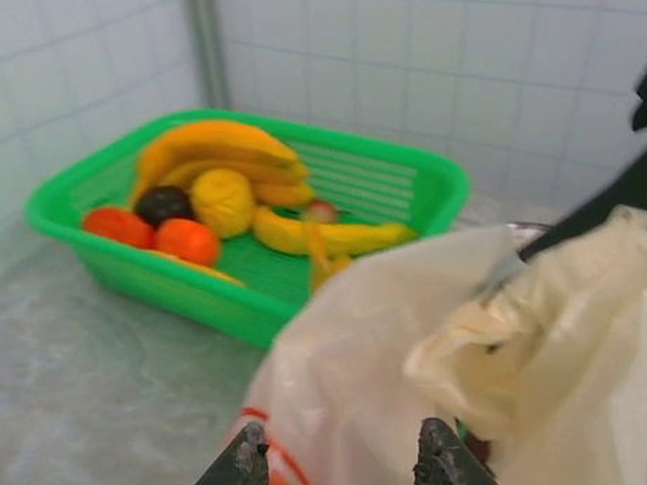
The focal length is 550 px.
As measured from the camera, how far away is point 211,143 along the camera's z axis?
578 millimetres

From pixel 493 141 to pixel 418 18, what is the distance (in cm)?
18.0

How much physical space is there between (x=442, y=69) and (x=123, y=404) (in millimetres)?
528

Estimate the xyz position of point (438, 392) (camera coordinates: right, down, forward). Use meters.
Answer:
(0.022, 0.028, 0.103)

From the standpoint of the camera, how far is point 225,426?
417 millimetres

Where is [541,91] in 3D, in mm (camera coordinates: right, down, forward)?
(259, -179, 649)

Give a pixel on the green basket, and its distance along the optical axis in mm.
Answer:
(350, 182), 594 mm

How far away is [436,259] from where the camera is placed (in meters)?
0.118

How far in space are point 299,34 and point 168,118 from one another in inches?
8.92

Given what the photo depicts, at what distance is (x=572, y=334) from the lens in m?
0.100

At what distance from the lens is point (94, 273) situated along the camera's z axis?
1.748 feet

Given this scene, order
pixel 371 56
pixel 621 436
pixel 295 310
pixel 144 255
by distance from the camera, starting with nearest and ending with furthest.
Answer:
pixel 621 436 → pixel 295 310 → pixel 144 255 → pixel 371 56

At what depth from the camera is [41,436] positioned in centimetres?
41.8

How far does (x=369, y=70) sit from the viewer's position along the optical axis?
2.408 feet

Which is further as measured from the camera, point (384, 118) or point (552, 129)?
point (384, 118)

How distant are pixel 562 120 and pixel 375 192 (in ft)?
0.857

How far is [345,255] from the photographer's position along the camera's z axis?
0.551 metres

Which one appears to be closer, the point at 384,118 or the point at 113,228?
the point at 113,228
